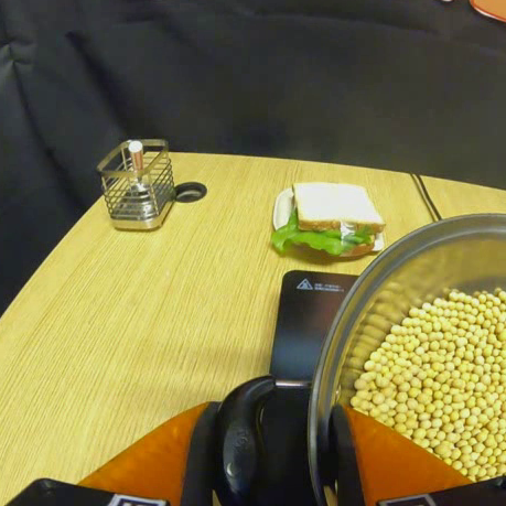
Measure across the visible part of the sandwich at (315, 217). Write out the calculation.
Physical size ≈ 14.6 cm
Edge pixels: (274, 215), (384, 223)
Apparent size = sqrt((384 - 274)^2 + (223 - 215)^2) = 110 px
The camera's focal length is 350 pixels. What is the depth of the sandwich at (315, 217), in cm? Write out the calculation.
Distance from the camera = focal length * physical size / apparent size = 350 * 14.6 / 110 = 46.5 cm
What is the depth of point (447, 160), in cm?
61.0
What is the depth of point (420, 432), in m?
0.162
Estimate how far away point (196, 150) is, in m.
0.711
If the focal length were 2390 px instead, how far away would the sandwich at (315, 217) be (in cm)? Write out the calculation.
Distance from the camera = focal length * physical size / apparent size = 2390 * 14.6 / 110 = 317.2 cm
